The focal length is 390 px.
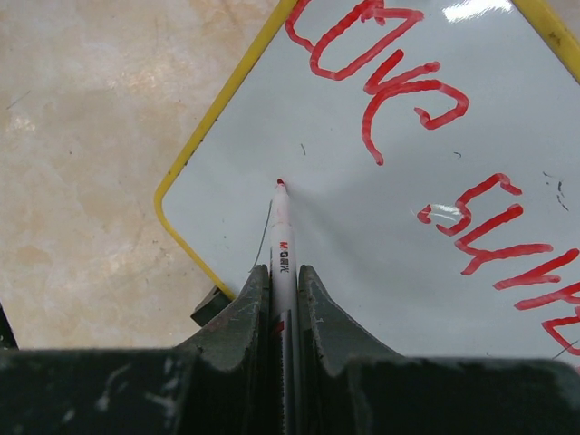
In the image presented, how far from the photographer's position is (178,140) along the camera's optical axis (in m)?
0.278

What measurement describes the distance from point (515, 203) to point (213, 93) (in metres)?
0.213

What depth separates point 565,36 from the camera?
0.361ft

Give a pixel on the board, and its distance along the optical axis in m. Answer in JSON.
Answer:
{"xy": [350, 208], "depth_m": 0.177}

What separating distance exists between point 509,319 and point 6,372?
17.7cm

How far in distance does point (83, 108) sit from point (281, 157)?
173mm

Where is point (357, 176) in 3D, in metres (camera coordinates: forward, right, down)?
(0.168, 0.029, -0.018)

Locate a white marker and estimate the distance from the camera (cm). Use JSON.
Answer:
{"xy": [281, 245], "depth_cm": 14.9}

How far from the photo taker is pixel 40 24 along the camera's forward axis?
272mm

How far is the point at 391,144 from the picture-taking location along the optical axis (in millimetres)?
153

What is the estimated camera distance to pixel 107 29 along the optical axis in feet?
0.905

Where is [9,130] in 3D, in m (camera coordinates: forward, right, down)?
(0.269, -0.191, -0.059)

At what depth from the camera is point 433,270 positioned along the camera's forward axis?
170 millimetres

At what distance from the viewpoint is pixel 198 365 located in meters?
0.035

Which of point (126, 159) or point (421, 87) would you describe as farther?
point (126, 159)

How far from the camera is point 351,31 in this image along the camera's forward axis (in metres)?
0.140

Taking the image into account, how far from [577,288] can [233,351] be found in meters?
0.137

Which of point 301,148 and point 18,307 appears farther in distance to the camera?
point 18,307
